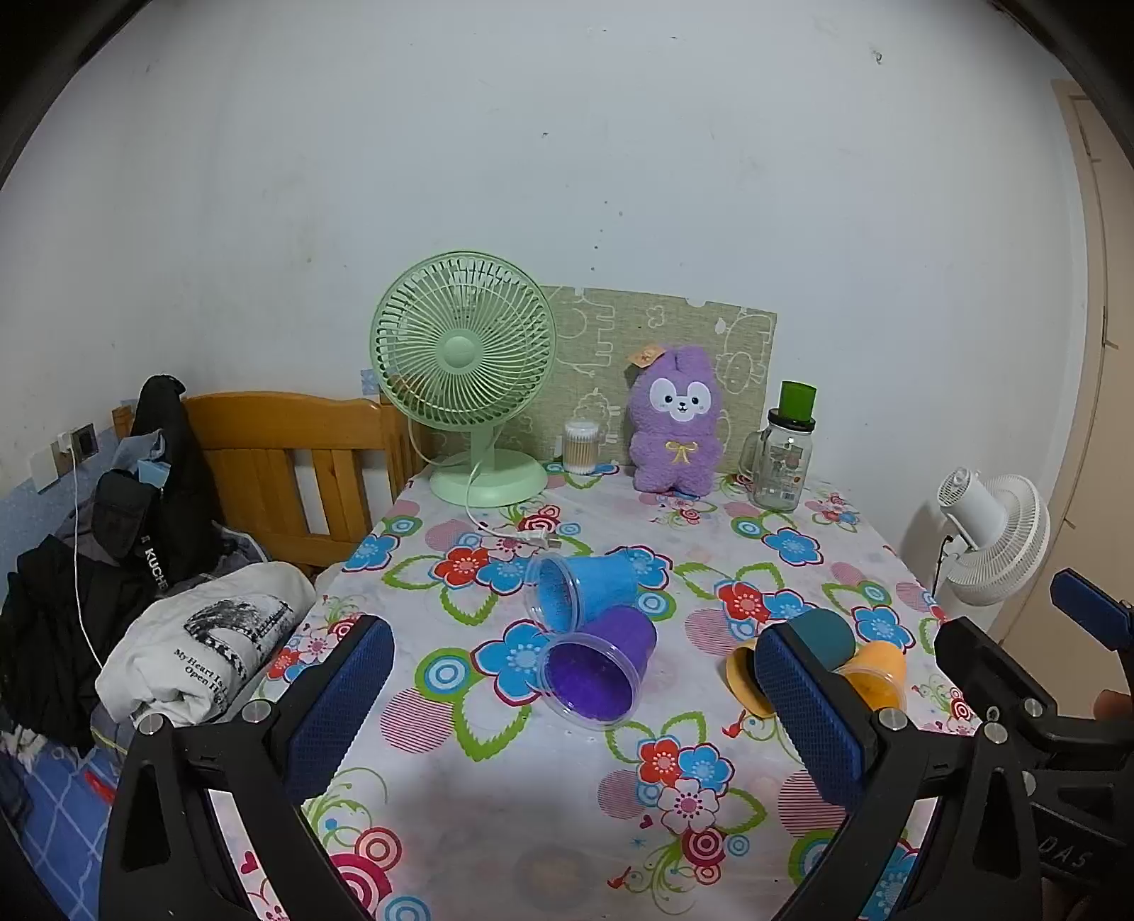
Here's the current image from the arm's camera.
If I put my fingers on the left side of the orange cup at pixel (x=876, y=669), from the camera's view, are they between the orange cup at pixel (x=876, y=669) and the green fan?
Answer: yes
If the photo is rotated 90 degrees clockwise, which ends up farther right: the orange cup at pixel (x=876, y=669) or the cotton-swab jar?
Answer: the cotton-swab jar
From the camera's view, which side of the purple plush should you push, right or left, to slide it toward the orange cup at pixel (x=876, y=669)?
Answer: left
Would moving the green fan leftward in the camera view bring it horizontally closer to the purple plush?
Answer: no
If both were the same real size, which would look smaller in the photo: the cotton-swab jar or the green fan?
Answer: the cotton-swab jar
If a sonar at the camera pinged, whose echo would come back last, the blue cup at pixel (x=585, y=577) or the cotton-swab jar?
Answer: the cotton-swab jar
